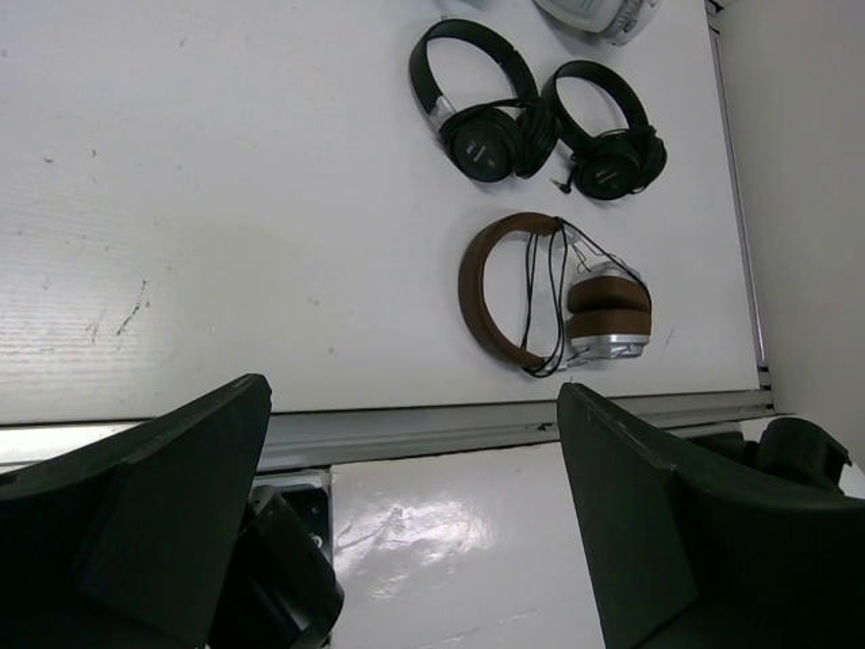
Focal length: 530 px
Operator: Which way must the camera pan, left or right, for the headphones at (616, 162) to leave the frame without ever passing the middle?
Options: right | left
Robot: left
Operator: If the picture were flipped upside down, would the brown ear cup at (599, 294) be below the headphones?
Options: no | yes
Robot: no
